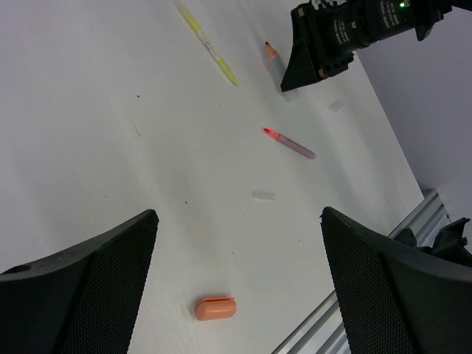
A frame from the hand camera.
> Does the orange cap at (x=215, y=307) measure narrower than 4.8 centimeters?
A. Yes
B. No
A. Yes
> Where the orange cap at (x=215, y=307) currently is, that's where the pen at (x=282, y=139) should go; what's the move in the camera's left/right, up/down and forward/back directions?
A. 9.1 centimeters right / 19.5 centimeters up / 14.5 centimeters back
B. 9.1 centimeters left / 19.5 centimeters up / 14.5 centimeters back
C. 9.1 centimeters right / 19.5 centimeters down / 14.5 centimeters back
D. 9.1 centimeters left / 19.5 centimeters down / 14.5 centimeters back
D. 9.1 centimeters left / 19.5 centimeters down / 14.5 centimeters back
